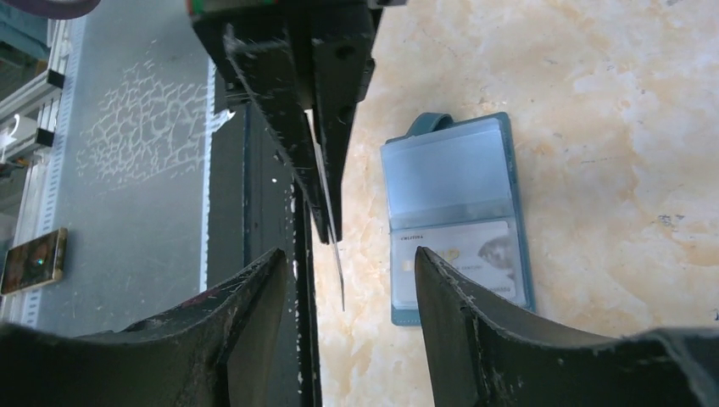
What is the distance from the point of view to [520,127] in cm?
28.1

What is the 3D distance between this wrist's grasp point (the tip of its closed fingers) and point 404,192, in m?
0.158

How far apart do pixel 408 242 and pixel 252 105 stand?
0.261m

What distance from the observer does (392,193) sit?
11.90 inches

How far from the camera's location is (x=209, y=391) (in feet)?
0.233

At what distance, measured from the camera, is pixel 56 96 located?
26.63 inches

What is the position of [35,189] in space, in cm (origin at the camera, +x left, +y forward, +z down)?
(56.7, 63.2, -2.9)

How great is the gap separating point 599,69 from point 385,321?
0.817ft

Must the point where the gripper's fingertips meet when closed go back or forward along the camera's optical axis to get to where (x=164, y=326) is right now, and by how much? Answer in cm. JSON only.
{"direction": "back", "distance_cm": 7.6}

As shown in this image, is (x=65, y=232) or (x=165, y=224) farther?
(x=65, y=232)

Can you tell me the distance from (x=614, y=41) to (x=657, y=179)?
0.351 ft

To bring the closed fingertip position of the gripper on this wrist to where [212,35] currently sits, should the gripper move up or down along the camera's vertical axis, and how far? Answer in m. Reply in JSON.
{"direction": "up", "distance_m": 0.080}

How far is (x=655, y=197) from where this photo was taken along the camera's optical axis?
231 mm

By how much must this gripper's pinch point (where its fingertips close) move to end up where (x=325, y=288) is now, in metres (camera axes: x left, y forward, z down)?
(0.027, 0.181, 0.054)

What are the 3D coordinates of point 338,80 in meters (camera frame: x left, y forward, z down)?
(0.008, 0.143, -0.049)

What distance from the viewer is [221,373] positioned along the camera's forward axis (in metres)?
0.077

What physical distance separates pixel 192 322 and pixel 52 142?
0.770 metres

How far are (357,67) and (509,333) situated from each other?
0.353 feet

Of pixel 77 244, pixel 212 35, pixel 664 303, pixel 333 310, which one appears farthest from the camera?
pixel 77 244

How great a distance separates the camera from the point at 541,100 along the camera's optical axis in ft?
0.911

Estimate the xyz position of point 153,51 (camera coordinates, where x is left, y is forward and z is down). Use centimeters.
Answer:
(31.5, 55.2, -23.6)

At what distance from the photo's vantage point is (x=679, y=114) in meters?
0.235

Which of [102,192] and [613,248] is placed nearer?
[613,248]

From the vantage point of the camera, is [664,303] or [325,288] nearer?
[664,303]

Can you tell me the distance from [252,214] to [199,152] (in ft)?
0.404

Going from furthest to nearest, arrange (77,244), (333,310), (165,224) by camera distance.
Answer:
1. (77,244)
2. (165,224)
3. (333,310)

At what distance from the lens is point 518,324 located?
0.077m
